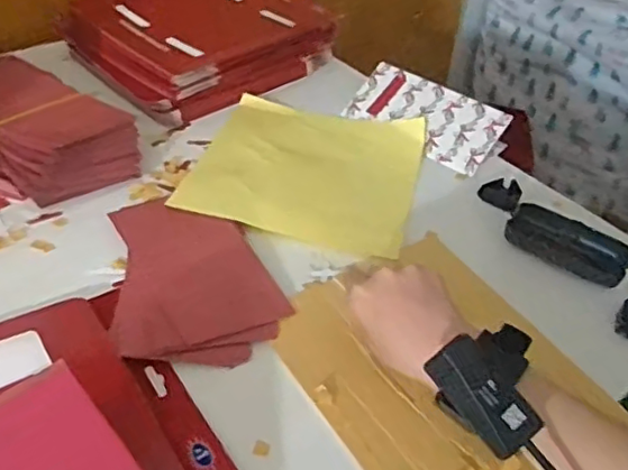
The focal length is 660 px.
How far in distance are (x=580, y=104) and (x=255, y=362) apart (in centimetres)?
115.7

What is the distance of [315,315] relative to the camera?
53.1 centimetres

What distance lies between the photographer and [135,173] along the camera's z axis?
0.651 meters

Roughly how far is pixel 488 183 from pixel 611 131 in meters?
0.864

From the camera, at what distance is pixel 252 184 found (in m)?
0.631

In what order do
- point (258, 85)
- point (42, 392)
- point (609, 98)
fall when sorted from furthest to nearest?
point (609, 98) → point (258, 85) → point (42, 392)

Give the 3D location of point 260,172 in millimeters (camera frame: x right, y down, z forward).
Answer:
(-52, -61, 649)

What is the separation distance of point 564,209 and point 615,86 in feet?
2.685

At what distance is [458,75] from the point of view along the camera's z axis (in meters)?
1.533

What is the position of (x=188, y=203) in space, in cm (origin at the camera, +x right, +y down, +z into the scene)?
(-11.3, -2.8, 60.3)

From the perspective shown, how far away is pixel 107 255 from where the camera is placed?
0.565 meters

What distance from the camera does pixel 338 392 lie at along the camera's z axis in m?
0.472

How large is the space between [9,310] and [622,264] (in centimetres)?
51.1

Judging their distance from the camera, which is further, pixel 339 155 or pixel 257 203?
pixel 339 155

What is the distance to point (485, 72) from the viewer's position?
1510 mm

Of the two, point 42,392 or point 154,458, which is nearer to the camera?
point 42,392

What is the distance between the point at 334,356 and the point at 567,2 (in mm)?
1129

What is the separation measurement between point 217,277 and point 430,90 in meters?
0.356

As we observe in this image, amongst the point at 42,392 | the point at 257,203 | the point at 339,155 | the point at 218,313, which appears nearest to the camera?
the point at 42,392

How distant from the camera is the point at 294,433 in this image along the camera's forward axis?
0.451 metres

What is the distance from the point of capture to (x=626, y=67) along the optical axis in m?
1.282

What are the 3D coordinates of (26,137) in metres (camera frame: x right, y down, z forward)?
(-0.256, -0.087, 0.607)

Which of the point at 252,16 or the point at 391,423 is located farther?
the point at 252,16
